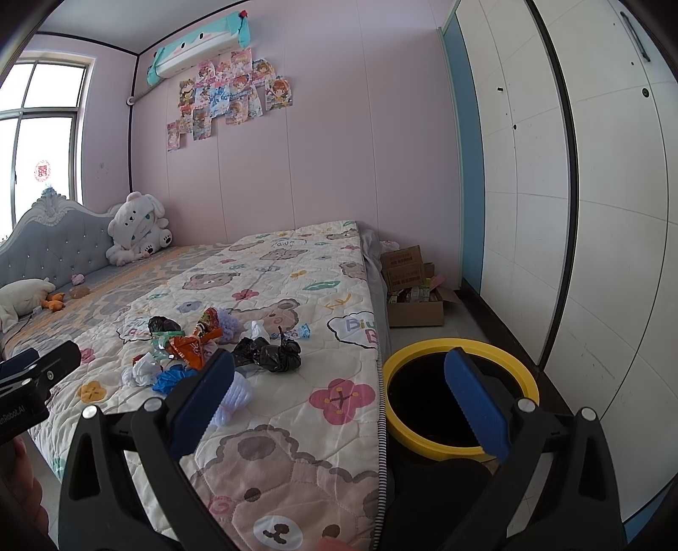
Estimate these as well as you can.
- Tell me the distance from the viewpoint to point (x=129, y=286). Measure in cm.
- Approximately 103.4 cm
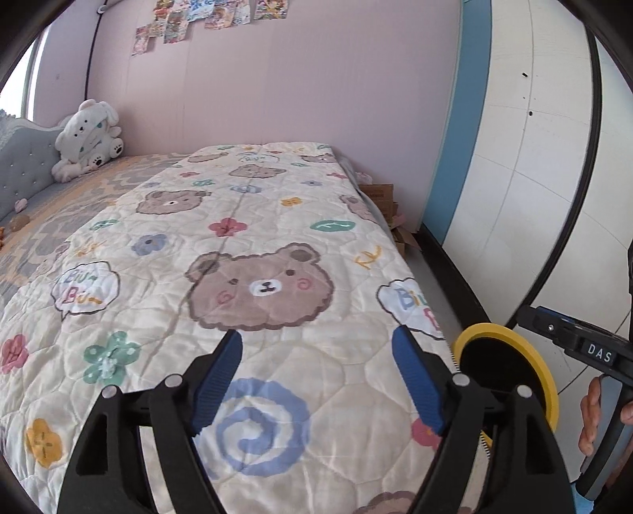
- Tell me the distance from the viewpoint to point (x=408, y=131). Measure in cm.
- Approximately 135.7 cm
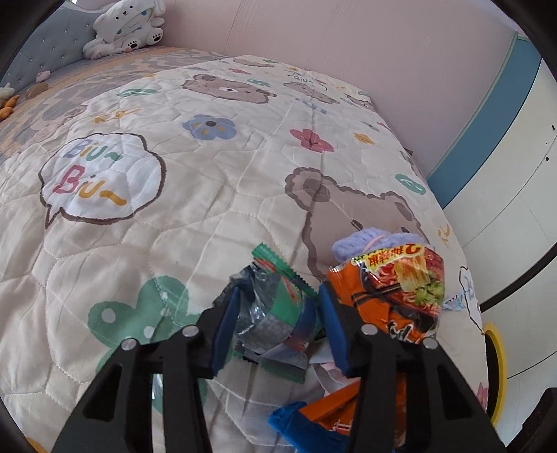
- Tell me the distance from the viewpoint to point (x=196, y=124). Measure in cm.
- Approximately 26.0 cm
